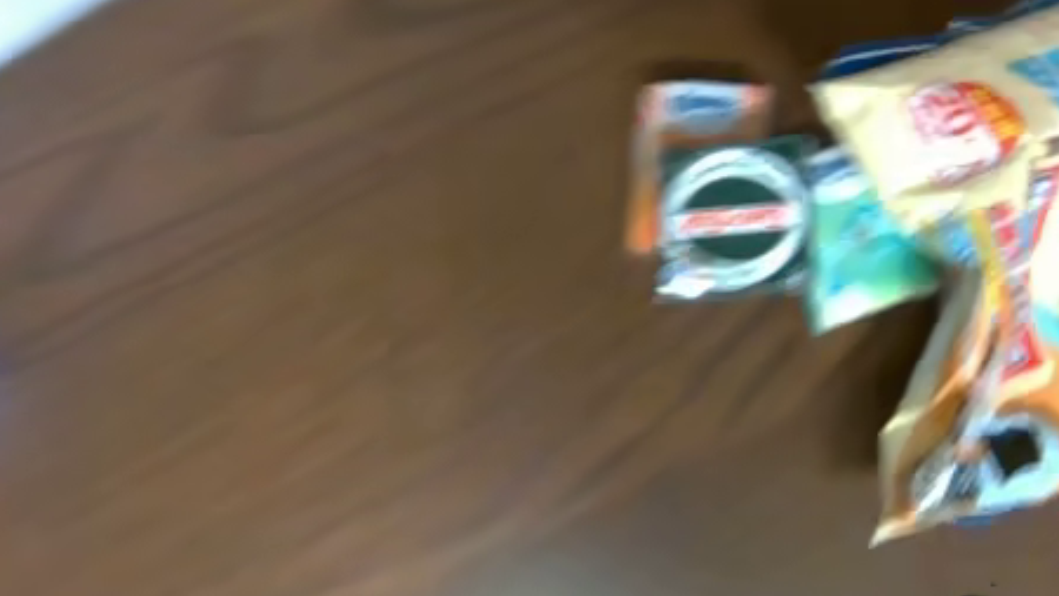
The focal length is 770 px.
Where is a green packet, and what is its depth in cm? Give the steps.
Pixel: (876, 274)
Edge pixels: (823, 150), (879, 310)
Size in pixels = √((879 − 823)² + (310 − 150)²) = 170 px
Real size ≈ 7.4 cm
Distance from the camera = focal length × real size / size in pixels = 770 × 7.4 / 170 = 33.5 cm
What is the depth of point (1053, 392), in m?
0.308
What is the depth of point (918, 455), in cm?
30.2
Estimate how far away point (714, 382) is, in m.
0.364
